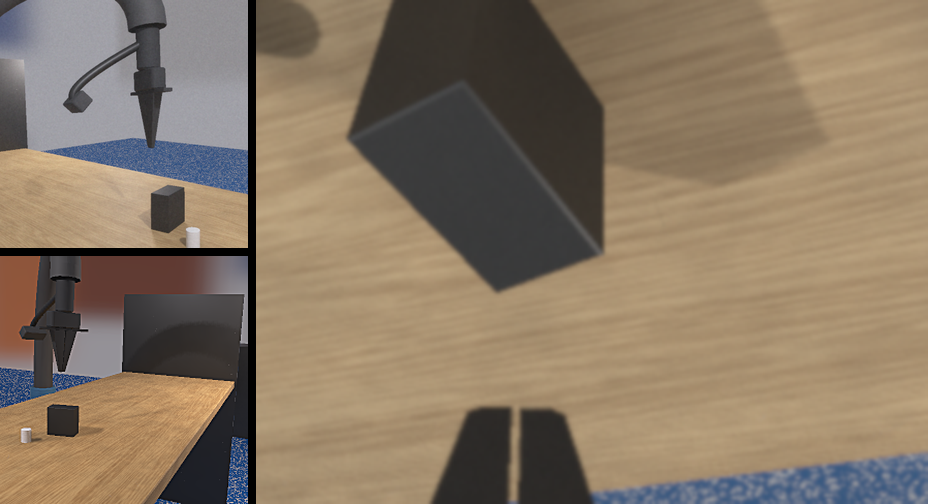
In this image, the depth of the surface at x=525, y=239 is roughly 21 centimetres.
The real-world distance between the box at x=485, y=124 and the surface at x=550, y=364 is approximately 19 centimetres.
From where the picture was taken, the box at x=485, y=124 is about 19 centimetres away.
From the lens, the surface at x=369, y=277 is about 32 centimetres away.
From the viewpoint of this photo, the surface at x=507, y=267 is 22 centimetres away.
